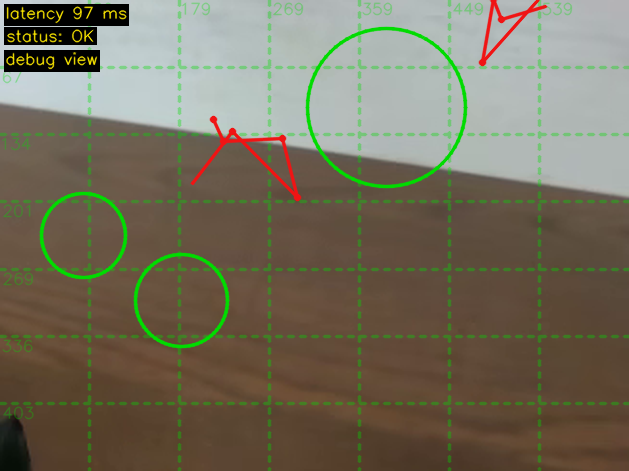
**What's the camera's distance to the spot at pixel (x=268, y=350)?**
About 366 mm

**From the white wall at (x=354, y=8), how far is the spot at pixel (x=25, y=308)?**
About 363 mm

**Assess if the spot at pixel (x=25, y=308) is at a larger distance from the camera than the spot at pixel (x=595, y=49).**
No

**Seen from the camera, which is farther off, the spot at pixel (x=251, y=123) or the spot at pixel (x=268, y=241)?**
The spot at pixel (x=251, y=123)

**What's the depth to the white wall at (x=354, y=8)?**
About 548 mm

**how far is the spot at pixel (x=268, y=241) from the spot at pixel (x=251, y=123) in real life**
About 191 mm

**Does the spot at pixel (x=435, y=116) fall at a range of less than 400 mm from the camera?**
No

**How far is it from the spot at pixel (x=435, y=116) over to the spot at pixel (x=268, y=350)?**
About 310 mm

